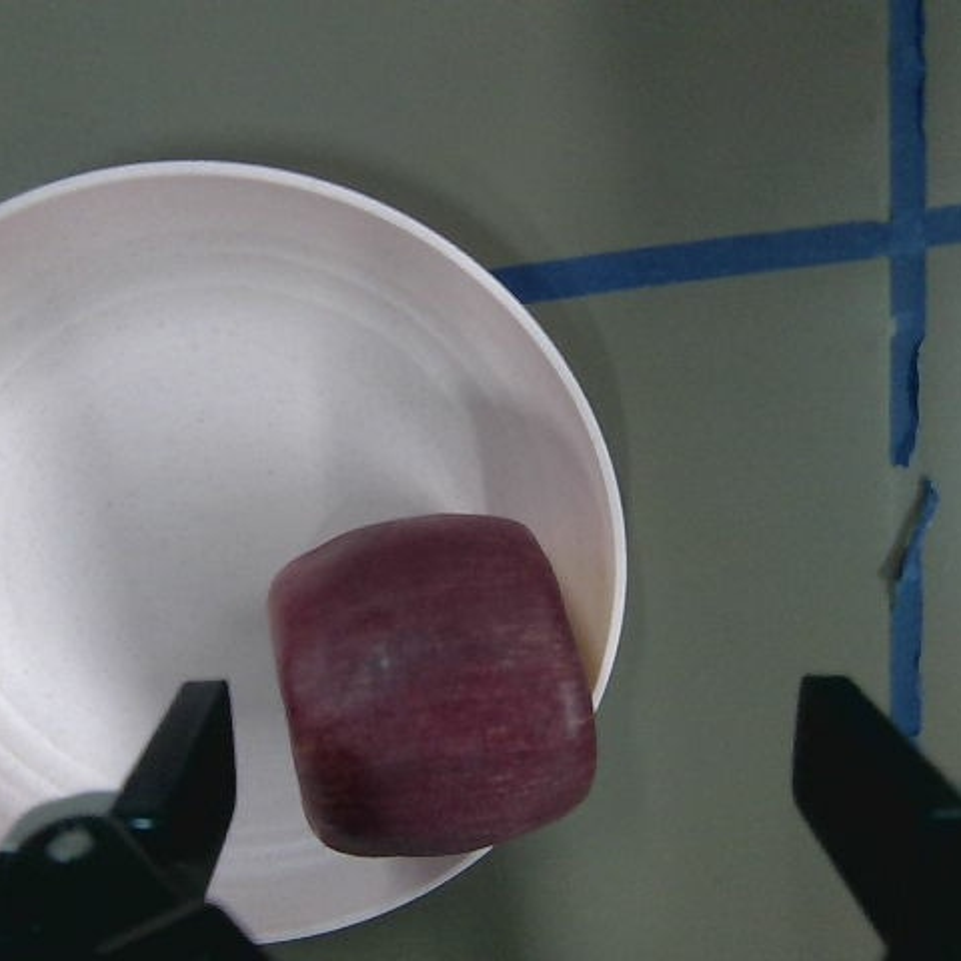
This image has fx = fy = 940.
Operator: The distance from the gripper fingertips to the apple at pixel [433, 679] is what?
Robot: 0.026 m.
